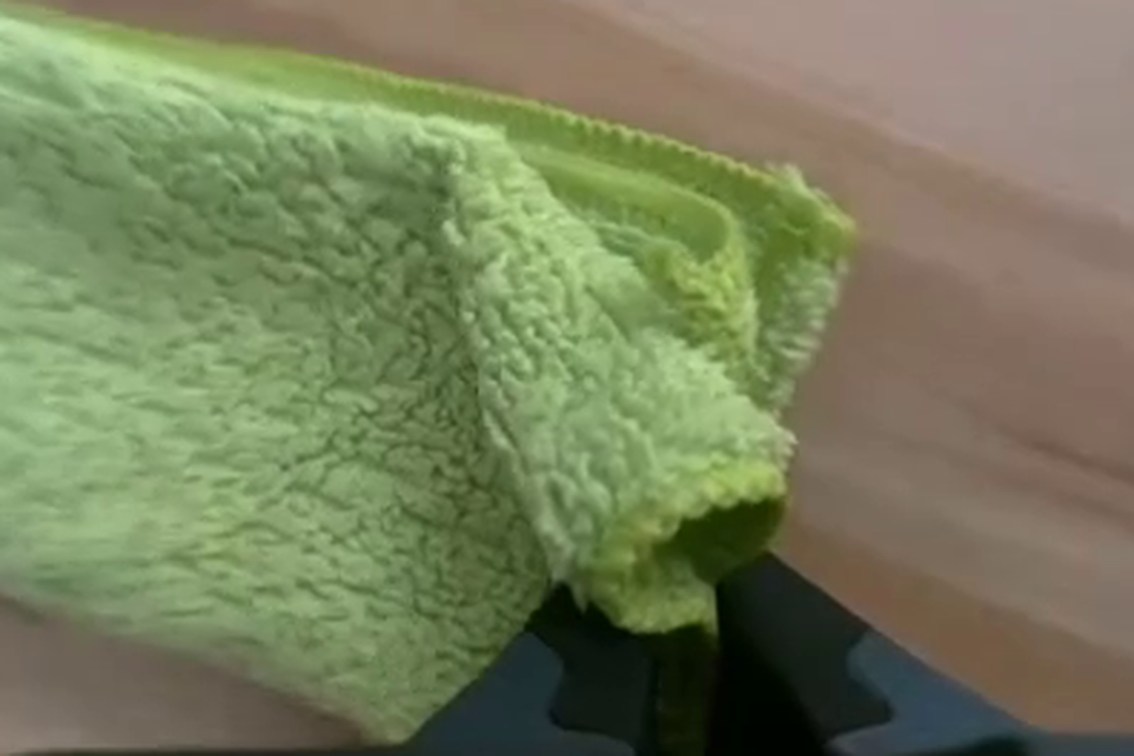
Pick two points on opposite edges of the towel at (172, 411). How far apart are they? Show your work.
True size ≈ 7.7 cm
Opposite edges: (121, 632), (257, 49)
Size in pixels = √((257 - 121)² + (632 - 49)²) = 599 px
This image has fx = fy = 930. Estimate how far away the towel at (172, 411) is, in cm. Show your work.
Distance from the camera = focal length · true size / size in pixels = 930 · 7.7 / 599 = 12.0 cm
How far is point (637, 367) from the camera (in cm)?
9.8
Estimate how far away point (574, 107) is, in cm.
12.4
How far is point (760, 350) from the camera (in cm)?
11.1
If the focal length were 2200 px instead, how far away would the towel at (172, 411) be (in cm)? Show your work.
Distance from the camera = focal length · true size / size in pixels = 2200 · 7.7 / 599 = 28.3 cm
